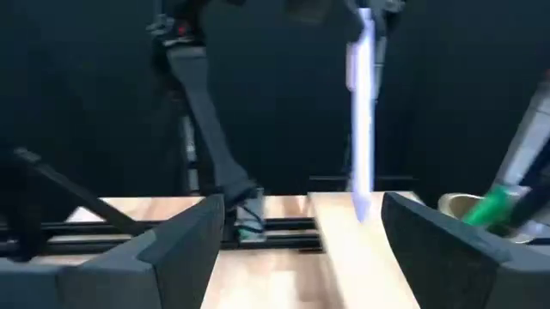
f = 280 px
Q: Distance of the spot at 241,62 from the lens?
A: ~1123mm
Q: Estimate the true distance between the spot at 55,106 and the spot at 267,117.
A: ~888mm
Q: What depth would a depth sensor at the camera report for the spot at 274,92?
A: ~1197mm
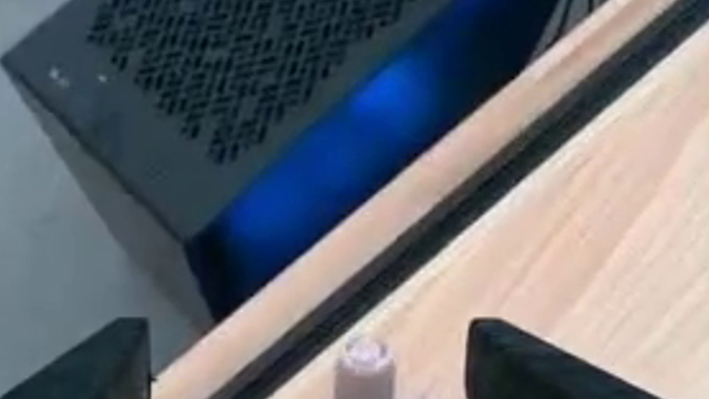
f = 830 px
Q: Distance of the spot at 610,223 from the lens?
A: ~230mm
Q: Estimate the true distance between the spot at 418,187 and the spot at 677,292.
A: ~168mm
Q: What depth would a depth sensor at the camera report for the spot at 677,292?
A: ~225mm
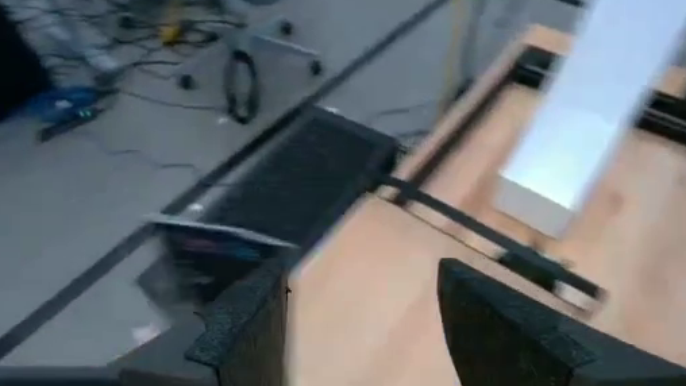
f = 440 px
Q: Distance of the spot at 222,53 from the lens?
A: ~2224mm
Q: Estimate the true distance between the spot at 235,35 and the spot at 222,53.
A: ~405mm
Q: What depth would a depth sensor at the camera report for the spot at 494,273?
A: ~356mm
